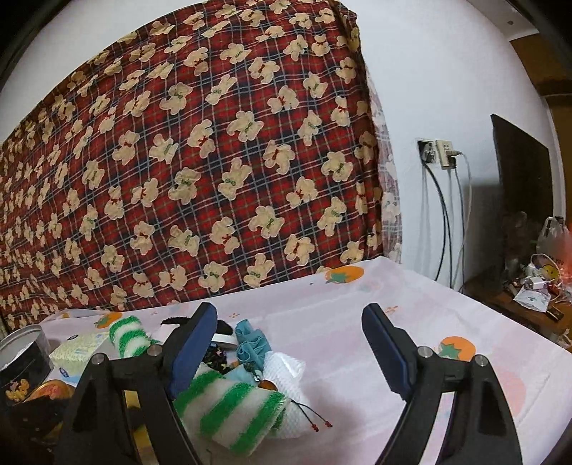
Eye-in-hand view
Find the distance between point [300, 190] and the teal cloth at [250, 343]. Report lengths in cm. 35.2 centimeters
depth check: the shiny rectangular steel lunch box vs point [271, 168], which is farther no shiny rectangular steel lunch box visible
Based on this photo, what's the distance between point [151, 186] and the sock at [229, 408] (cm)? 42.9 centimeters
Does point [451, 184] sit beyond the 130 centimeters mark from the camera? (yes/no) no
